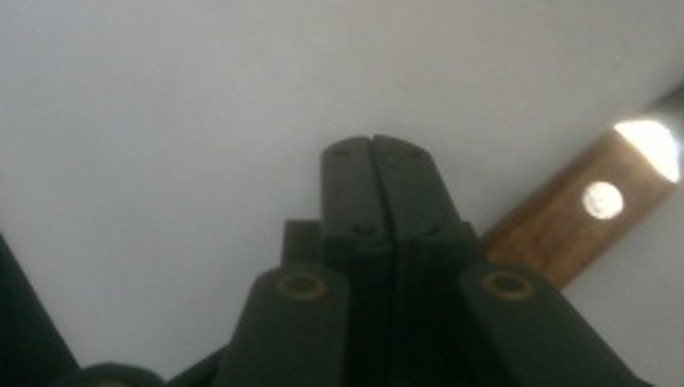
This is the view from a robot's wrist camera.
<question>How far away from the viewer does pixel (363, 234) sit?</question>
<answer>Approx. 3.0 in.</answer>
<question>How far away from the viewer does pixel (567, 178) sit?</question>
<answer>Approx. 4.4 in.</answer>
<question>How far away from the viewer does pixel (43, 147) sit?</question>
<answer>Approx. 4.7 in.</answer>
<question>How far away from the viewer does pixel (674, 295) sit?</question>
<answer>Approx. 4.3 in.</answer>
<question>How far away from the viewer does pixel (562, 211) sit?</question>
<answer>Approx. 4.2 in.</answer>
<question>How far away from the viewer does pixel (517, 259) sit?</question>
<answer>Approx. 3.6 in.</answer>
